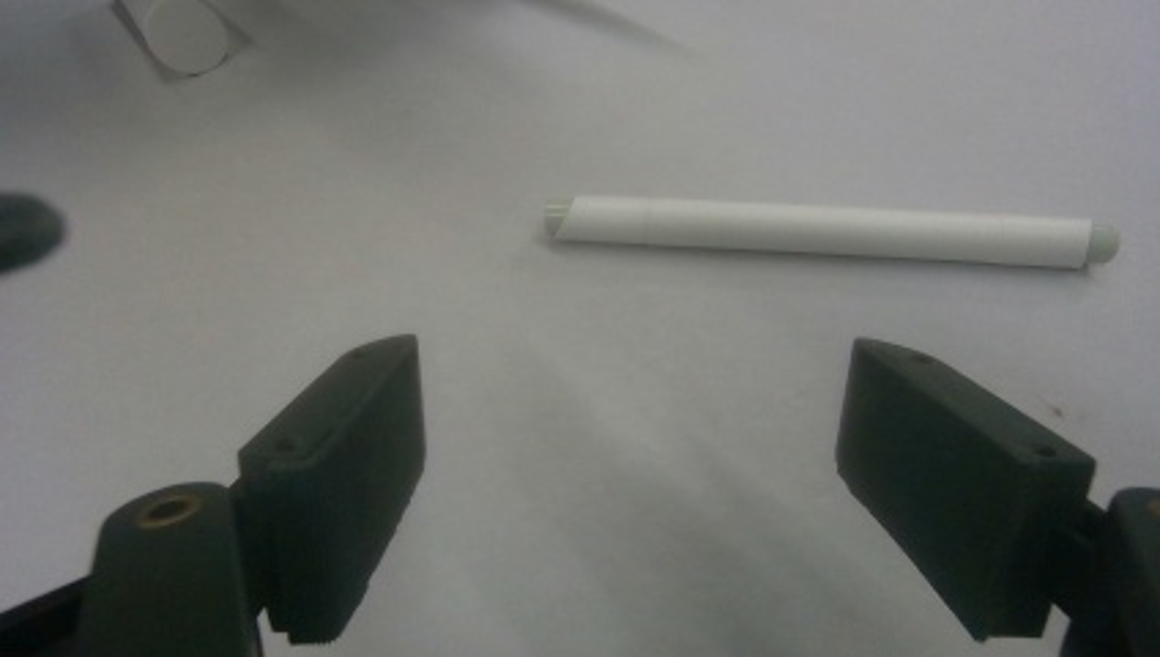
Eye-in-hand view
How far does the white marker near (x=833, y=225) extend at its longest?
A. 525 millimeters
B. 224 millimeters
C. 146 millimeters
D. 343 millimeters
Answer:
C.
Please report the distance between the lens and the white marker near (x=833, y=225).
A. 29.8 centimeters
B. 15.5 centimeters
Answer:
B.
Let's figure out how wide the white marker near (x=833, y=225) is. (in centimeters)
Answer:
1.2 centimeters
